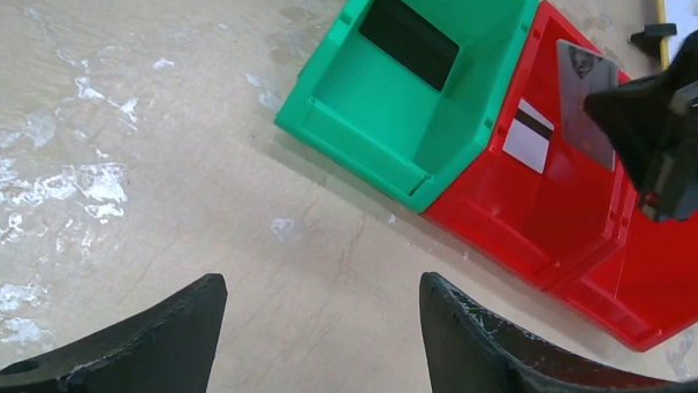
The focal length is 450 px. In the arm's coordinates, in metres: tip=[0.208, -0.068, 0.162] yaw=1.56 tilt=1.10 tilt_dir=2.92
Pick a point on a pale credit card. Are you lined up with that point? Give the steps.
Pale credit card: at (586, 73)
Going straight down, the gripper lands at: (238, 298)
Offset right in the picture ≈ 0.192 m
Offset up in the picture ≈ 0.140 m
Picture right, in the arm's axes = (cos(yaw), sin(yaw)) = (cos(1.56), sin(1.56)) = (0.011, 1.000)
Picture up, in the arm's axes = (-sin(yaw), cos(yaw)) = (-1.000, 0.011)
Move = offset right × picture right + offset up × picture up = 0.192 × (0.011, 1.000) + 0.140 × (-1.000, 0.011) = (-0.138, 0.194) m
Goal = tip + move = (0.208, -0.068) + (-0.138, 0.194) = (0.070, 0.126) m
Length of the move = √((-0.138)² + 0.194²) = 0.238 m
Lined up (within 0.02 m)? 0.238 ≥ 0.02, so no
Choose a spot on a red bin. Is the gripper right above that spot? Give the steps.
Red bin: at (548, 224)
Going straight down, the gripper lands at: (238, 298)
Offset right in the picture ≈ 0.243 m
Offset up in the picture ≈ 0.062 m
Picture right, in the arm's axes = (cos(yaw), sin(yaw)) = (cos(1.56), sin(1.56)) = (0.011, 1.000)
Picture up, in the arm's axes = (-sin(yaw), cos(yaw)) = (-1.000, 0.011)
Move = offset right × picture right + offset up × picture up = 0.243 × (0.011, 1.000) + 0.062 × (-1.000, 0.011) = (-0.059, 0.244) m
Goal = tip + move = (0.208, -0.068) + (-0.059, 0.244) = (0.149, 0.176) m
Length of the move = √((-0.059)² + 0.244²) = 0.251 m
Lined up (within 0.02 m)? 0.251 ≥ 0.02, so no
